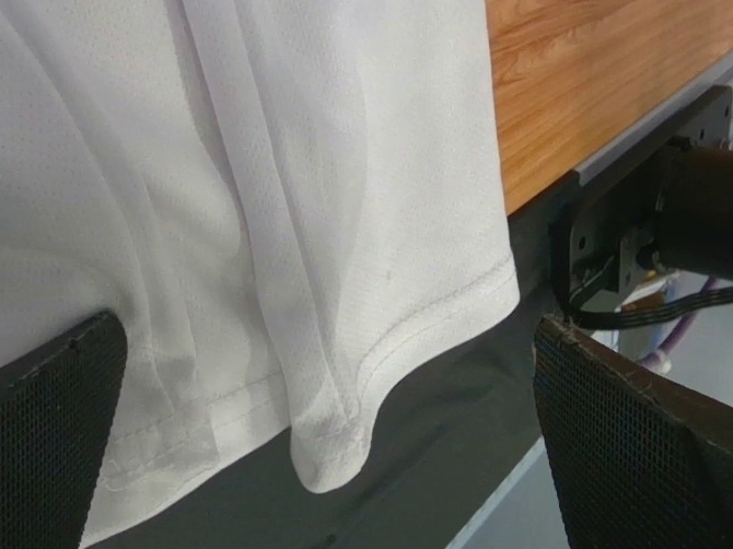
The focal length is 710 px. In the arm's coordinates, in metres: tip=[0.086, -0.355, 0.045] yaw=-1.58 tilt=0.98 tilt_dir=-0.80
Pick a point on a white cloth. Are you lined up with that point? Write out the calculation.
White cloth: pixel (44, 84)
Spot straight below the gripper: (218, 298)
Error right in the picture ≈ -0.039 m
Error up in the picture ≈ 0.052 m
Picture right, in the arm's axes = (cos(yaw), sin(yaw)) = (cos(-1.58), sin(-1.58)) = (-0.009, -1.000)
Picture up, in the arm's axes = (-sin(yaw), cos(yaw)) = (1.000, -0.009)
Move = error right × picture right + error up × picture up = -0.039 × (-0.009, -1.000) + 0.052 × (1.000, -0.009) = (0.052, 0.039) m
Goal = tip + move = (0.086, -0.355) + (0.052, 0.039) = (0.138, -0.316) m
Length of the move = √(0.052² + 0.039²) = 0.065 m
Lined up (within 0.02 m)? 0.065 ≥ 0.02, so no
